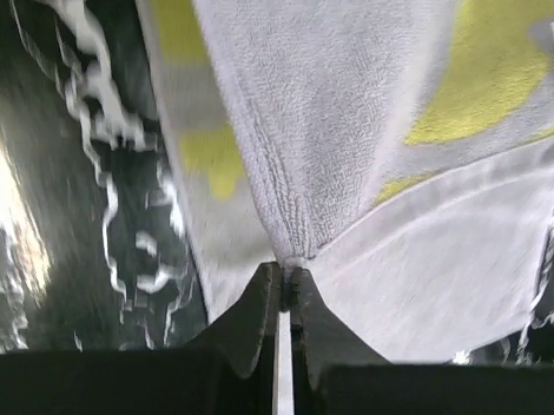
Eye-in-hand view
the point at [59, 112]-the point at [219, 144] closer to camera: the point at [59, 112]
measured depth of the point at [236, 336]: 0.085 m
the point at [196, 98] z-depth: 0.201 m
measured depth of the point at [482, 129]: 0.243 m
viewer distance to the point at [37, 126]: 0.183 m
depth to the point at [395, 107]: 0.225 m
